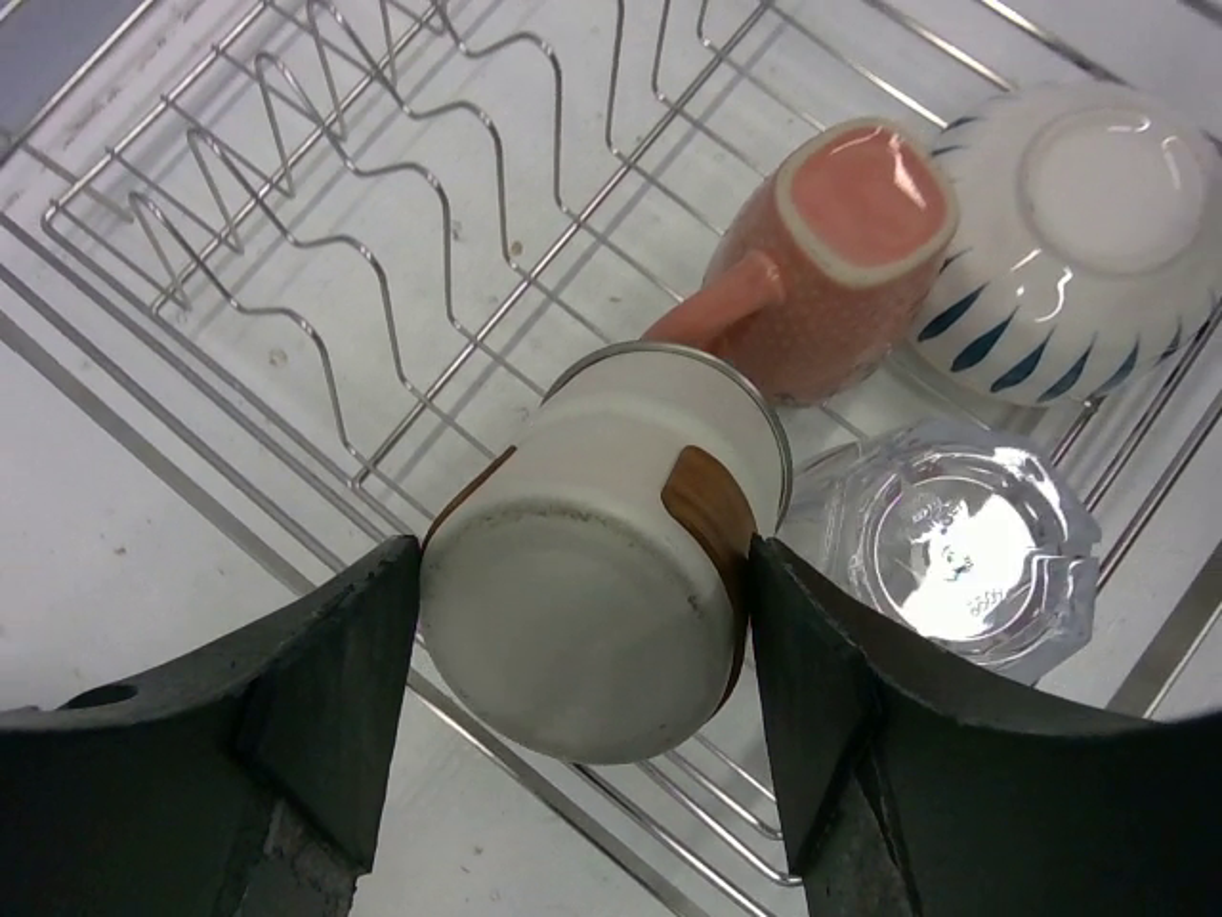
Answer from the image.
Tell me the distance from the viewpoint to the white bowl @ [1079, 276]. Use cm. 21.9 centimeters
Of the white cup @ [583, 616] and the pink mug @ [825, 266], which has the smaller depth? the white cup
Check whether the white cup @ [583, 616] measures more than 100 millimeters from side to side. no
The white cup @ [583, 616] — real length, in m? 0.102 meters
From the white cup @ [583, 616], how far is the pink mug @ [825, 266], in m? 0.107 meters
